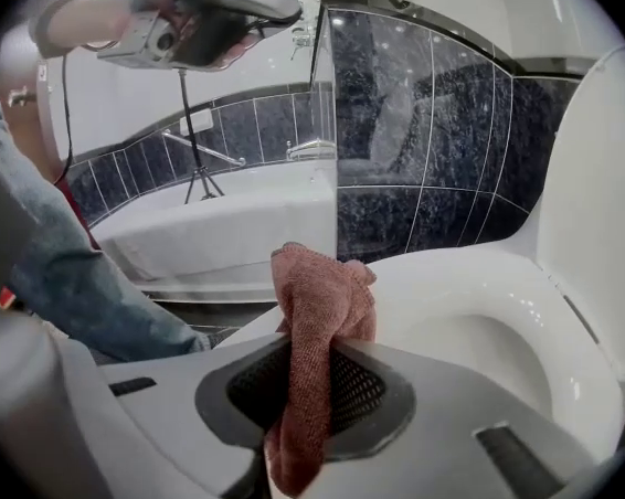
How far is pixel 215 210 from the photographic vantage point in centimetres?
42.5

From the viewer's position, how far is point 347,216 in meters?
0.42

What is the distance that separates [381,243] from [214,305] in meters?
0.69

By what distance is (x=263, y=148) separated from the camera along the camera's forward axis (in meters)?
0.93

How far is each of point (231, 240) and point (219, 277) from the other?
0.587 ft

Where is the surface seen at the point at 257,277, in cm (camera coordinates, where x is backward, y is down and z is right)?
(-56.0, 9.8, -19.0)

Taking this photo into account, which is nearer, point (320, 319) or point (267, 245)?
point (320, 319)

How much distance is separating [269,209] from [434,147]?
0.45 meters

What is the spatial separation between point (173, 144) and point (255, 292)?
113.0cm

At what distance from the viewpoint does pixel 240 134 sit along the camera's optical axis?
0.86m

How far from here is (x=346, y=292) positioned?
0.366 feet

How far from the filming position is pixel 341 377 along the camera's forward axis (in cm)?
7.8

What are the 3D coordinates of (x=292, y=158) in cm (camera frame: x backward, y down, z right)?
(-73.9, -43.8, -9.8)

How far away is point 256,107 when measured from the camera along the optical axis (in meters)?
0.78

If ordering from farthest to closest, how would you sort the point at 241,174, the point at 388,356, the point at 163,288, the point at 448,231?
the point at 241,174, the point at 163,288, the point at 448,231, the point at 388,356

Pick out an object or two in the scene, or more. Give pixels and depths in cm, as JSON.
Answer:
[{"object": "reddish cloth", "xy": [320, 296], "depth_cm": 10.3}]

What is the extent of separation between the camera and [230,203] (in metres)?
0.43

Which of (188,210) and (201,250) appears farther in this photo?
(201,250)
